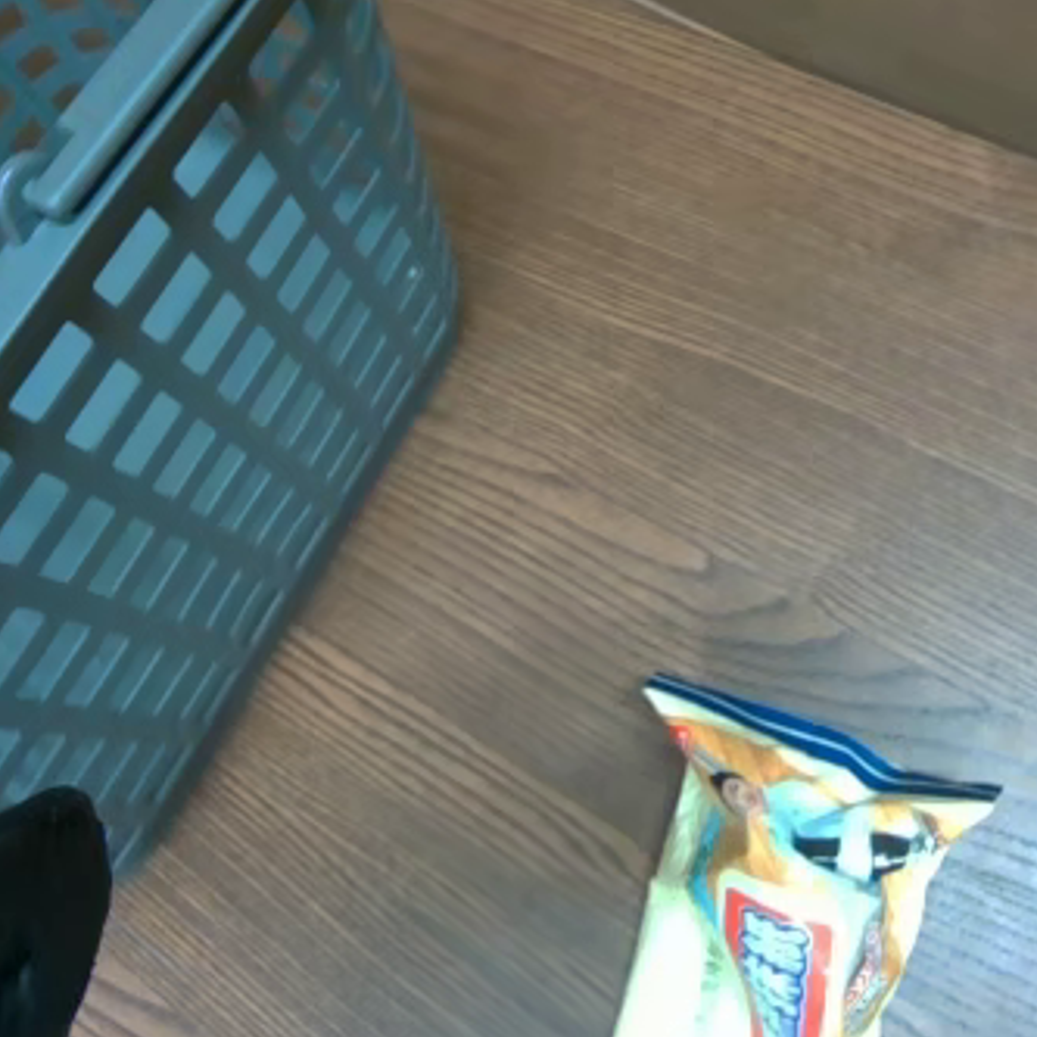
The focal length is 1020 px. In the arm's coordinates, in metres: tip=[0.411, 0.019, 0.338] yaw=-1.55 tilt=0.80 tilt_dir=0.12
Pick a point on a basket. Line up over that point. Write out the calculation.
Basket: pixel (35, 266)
Spot straight below the gripper: (697, 849)
Offset right in the picture ≈ -0.136 m
Offset up in the picture ≈ 0.119 m
Picture right, in the arm's axes = (cos(yaw), sin(yaw)) = (cos(-1.55), sin(-1.55)) = (0.021, -1.000)
Picture up, in the arm's axes = (-sin(yaw), cos(yaw)) = (1.000, 0.021)
Move = offset right × picture right + offset up × picture up = -0.136 × (0.021, -1.000) + 0.119 × (1.000, 0.021) = (0.116, 0.138) m
New position = tip + move = (0.411, 0.019) + (0.116, 0.138) = (0.527, 0.157) m
Distance to move = √(0.116² + 0.138²) = 0.180 m
Lined up before the move (within 0.02 m)? 0.180 ≥ 0.02, so no
